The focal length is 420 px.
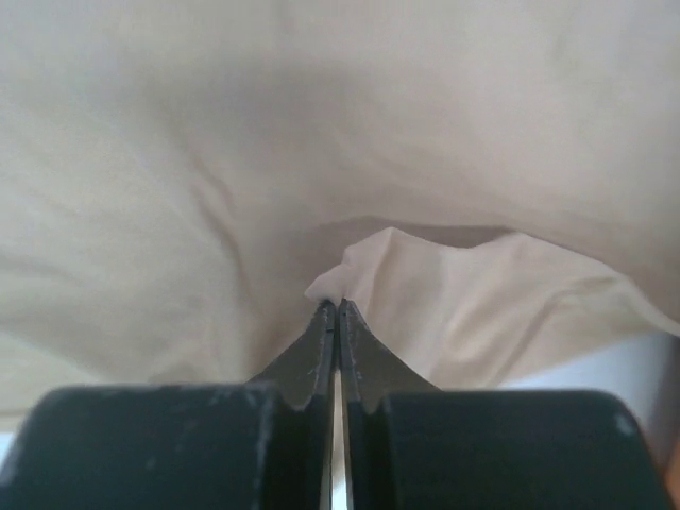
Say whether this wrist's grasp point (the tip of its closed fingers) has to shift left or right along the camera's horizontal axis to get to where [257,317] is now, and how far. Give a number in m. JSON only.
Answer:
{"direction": "left", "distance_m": 0.040}

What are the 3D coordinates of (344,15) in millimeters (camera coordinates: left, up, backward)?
(-2, 109, -187)

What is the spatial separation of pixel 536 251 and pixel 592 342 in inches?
2.45

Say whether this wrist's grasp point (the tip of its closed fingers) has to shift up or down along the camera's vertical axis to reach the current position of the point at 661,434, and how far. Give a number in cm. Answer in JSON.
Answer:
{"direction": "down", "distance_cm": 7.9}

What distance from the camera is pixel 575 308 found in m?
0.212

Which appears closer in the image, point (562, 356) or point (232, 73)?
point (232, 73)

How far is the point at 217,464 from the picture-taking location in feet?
0.101

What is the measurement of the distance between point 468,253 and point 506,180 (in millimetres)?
41

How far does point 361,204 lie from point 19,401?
20.6 cm

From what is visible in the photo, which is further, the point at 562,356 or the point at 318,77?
the point at 562,356

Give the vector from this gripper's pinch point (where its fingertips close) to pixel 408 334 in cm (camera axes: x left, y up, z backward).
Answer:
(-3.6, -2.1, -5.7)

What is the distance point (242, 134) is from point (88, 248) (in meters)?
0.094

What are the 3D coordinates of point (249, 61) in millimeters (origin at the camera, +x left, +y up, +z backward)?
(41, 89, -188)

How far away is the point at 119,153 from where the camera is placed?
19.4 cm

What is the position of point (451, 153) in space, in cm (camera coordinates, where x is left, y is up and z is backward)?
(-5.4, 5.0, -19.9)

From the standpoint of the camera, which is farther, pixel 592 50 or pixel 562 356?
pixel 562 356

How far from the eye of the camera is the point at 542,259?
0.677 feet

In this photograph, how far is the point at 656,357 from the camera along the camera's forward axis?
224mm

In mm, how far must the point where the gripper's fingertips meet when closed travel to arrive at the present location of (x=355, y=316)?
23

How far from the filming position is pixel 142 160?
195 millimetres

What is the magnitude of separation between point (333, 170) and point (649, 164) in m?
0.157

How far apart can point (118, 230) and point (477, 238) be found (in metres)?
0.176

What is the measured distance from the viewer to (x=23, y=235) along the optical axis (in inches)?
7.85

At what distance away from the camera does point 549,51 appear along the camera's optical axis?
0.193 meters

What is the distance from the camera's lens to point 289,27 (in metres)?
0.186
